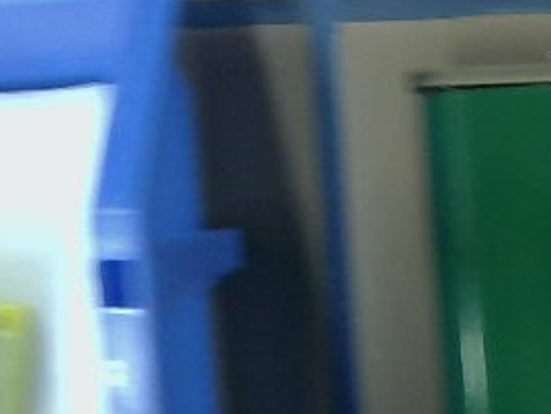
Input: Order point (x=525, y=107) and point (x=308, y=349) by distance to the camera: which is closest?
Output: point (x=525, y=107)
Input: I'd like to know which is nearer the camera: point (x=457, y=314) or point (x=269, y=193).
Output: point (x=457, y=314)
Input: Tell me which of point (x=295, y=195) and point (x=543, y=201) sits nearer to the lens.
Output: point (x=543, y=201)
Input: What distance separates point (x=525, y=107) from point (x=308, y=349)?
Output: 12.7 centimetres
Input: In this picture, how far from the camera is point (x=11, y=343)?
Output: 30.9 centimetres
